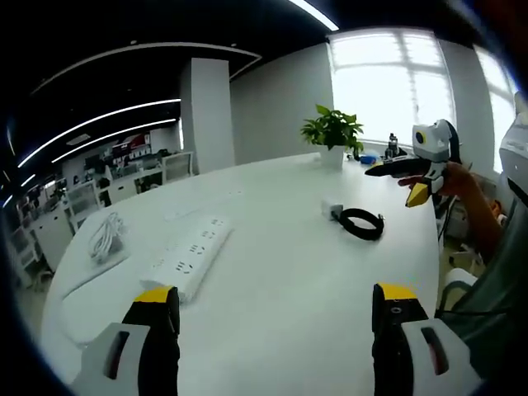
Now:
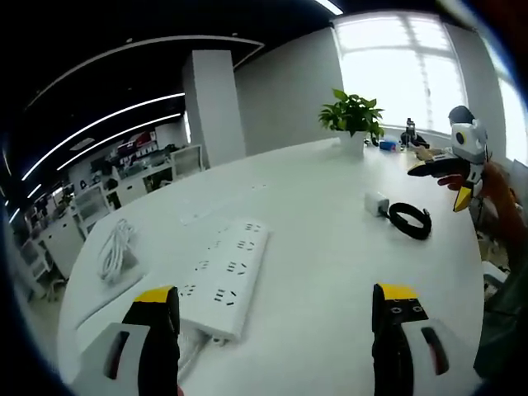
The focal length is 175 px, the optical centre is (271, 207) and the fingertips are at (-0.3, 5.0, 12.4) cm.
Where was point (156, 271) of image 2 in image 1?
[137, 254]
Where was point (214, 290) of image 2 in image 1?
[178, 263]
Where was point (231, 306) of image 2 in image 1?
[187, 274]
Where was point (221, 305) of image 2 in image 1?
[180, 273]
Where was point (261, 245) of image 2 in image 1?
[221, 236]
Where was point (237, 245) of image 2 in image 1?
[201, 234]
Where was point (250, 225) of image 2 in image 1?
[216, 220]
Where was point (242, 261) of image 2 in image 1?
[202, 245]
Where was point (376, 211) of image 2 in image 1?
[329, 215]
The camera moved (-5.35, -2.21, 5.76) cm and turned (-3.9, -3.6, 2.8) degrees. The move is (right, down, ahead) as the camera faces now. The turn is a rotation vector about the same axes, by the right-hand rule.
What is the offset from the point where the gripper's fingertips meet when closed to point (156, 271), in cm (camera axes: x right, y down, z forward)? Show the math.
Same point in image 1: (137, 254)
Lens distortion: noticeable, but triangulation still works here
Without the rotation = (137, 254) rotated by (3.9, 3.6, -2.8) degrees = (158, 246)
Disparity in y = 246 − 271 = -25 px
Pixels from centre = 246 − 207 = 39 px
Depth = (focal length × move down − pixels from centre × move ahead) / disparity = (175 × (-2.21) − 39 × 5.76) / (-25) = (-386.75 − 224.64) / (-25) = -611.39 / (-25) = 24.5 cm
Right of the camera ≈ -20.4 cm
Down from the camera ≈ 11.3 cm
From the fingertips = (right, down, depth) − fingertips = (-20.4, 11.3, 24.5) − (-0.3, 5.0, 12.4) = (-20.1, 6.3, 12.1) cm
Between the fingers? no
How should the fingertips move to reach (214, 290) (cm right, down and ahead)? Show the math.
Same point in image 1: (178, 263)
Lens distortion: noticeable, but triangulation still works here
Without the rotation = (178, 263) rotated by (3.9, 3.6, -2.8) degrees = (196, 253)
Disparity in y = 253 − 290 = -37 px
Pixels from centre = 253 − 207 = 46 px
Depth = (focal length × move down − pixels from centre × move ahead) / disparity = (175 × (-2.21) − 46 × 5.76) / (-37) = (-386.75 − 264.96) / (-37) = -651.71 / (-37) = 17.6 cm
Right of the camera ≈ -6.5 cm
Down from the camera ≈ 9.4 cm
From the fingertips = (right, down, depth) − fingertips = (-6.5, 9.4, 17.6) − (-0.3, 5.0, 12.4) = (-6.2, 4.4, 5.2) cm
Between the fingers? no
